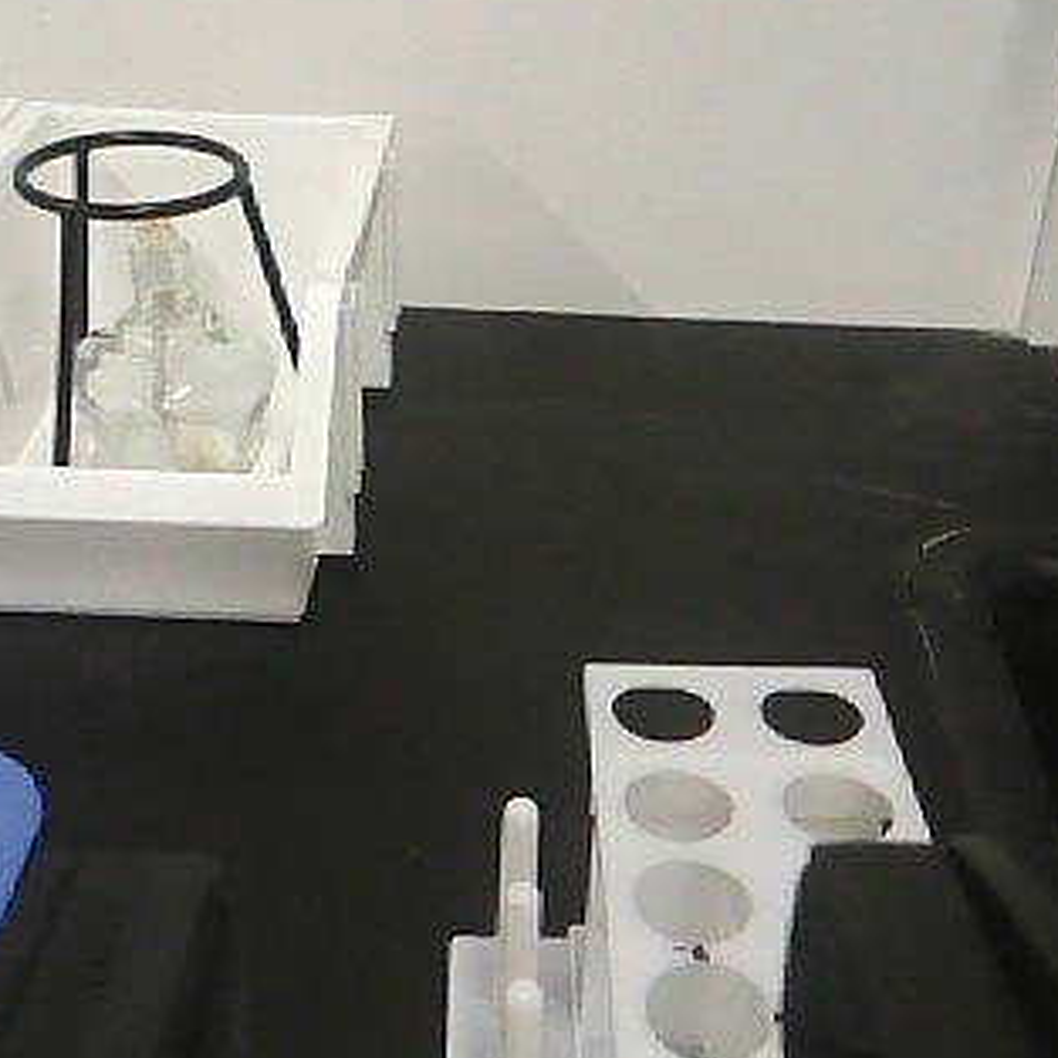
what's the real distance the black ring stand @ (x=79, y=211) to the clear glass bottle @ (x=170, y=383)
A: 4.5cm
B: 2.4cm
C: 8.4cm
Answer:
C: 8.4cm
